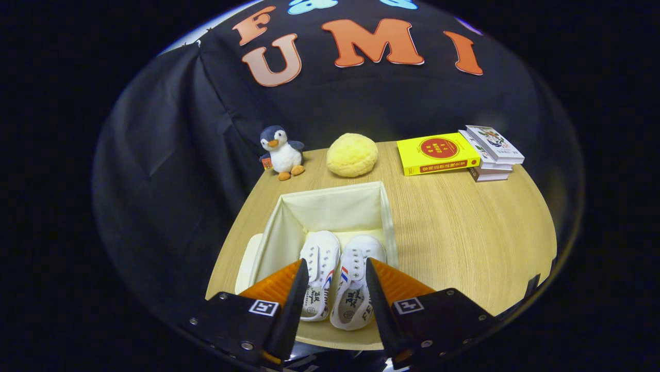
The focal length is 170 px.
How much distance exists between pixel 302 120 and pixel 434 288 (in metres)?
0.874

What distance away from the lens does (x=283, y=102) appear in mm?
676

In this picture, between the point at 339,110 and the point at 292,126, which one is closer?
the point at 339,110

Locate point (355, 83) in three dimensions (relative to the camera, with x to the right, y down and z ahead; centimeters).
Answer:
(7.7, -51.0, 55.0)

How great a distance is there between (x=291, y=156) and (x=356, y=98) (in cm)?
39.0

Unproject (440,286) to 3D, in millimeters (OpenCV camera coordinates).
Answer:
(203, 210, 235)

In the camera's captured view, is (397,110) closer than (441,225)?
No

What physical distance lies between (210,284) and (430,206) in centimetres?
69.0

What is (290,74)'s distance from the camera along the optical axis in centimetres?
55.2

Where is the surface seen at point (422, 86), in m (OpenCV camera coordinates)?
(0.344, -0.489, 0.480)

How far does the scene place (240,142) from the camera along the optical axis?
83.0cm

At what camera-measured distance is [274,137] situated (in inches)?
20.92

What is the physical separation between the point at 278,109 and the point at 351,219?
2.386 ft

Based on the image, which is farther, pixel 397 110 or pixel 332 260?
pixel 397 110

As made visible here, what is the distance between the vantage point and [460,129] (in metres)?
0.568

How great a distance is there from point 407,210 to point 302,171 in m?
0.444

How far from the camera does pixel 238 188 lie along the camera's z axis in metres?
0.872

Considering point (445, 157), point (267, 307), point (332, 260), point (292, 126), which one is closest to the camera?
point (267, 307)

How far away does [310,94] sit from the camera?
0.627 metres

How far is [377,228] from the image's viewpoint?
36.1 centimetres

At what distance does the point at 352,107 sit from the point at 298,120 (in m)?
0.273

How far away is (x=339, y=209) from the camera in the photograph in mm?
323

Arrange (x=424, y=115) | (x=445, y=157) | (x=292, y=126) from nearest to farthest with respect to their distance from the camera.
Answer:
(x=445, y=157)
(x=424, y=115)
(x=292, y=126)
